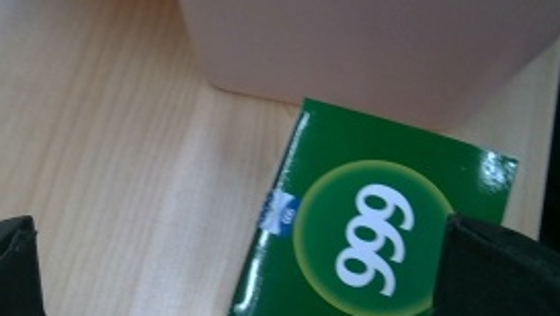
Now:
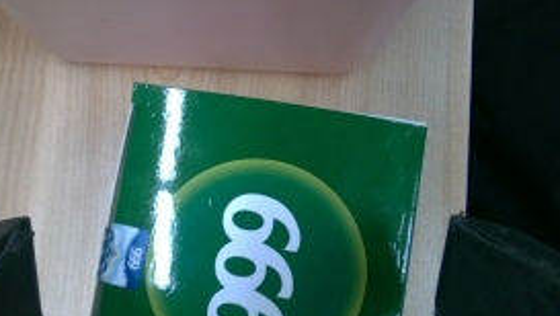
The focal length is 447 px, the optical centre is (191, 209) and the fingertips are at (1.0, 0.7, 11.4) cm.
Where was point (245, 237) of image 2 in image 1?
[371, 214]
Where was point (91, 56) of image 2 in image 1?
[239, 85]
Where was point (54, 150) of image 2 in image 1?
[194, 153]
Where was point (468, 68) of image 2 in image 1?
[548, 144]
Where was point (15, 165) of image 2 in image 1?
[161, 159]
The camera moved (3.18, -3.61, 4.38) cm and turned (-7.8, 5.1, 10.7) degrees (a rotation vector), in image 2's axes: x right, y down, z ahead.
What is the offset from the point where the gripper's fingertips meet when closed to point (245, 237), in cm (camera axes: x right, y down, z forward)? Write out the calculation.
Same point in image 1: (371, 214)
Lens distortion: small
With the camera's turn undone = (371, 214) rotated by (7.8, -5.1, -10.7) degrees = (321, 125)
Disparity in y = 125 - 237 = -112 px
Pixels from centre = 125 - 209 = -84 px
Depth = (focal length * move down - pixels from centre * move ahead) / disparity = (447 * (-3.61) - (-84) * 4.38) / (-112) = (-1613.67 - (-367.92)) / (-112) = -1245.75 / (-112) = 11.1 cm
Right of the camera = (x - centre x) * depth / focal length = (245 - 191) * 11.1 / 447 = 1.3 cm
Down from the camera = (y - centre y) * depth / focal length = (237 - 209) * 11.1 / 447 = 0.7 cm
From the fingertips = (right, down, depth) - fingertips = (1.3, 0.7, 11.1) - (1.0, 0.7, 11.4) = (0.3, 0.0, -0.3) cm
Would closing now pinch that exact spot? yes
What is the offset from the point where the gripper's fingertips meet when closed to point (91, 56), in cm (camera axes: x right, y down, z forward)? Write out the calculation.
Same point in image 1: (239, 85)
Lens distortion: small
With the camera's turn undone = (239, 85) rotated by (7.8, -5.1, -10.7) degrees = (170, 14)
Disparity in x = 170 - 91 = 79 px
Pixels from centre = 170 - 191 = -21 px
Depth = (focal length * move right - pixels from centre * move ahead) / disparity = (447 * 3.18 - (-21) * 4.38) / 79 = (1421.46 - (-91.98)) / 79 = 1513.44 / 79 = 19.2 cm
Right of the camera = (x - centre x) * depth / focal length = (91 - 191) * 19.2 / 447 = -4.3 cm
Down from the camera = (y - centre y) * depth / focal length = (56 - 209) * 19.2 / 447 = -6.6 cm
From the fingertips = (right, down, depth) - fingertips = (-4.3, -6.6, 19.2) - (1.0, 0.7, 11.4) = (-5.3, -7.3, 7.8) cm
Would closing now pinch that exact spot? no
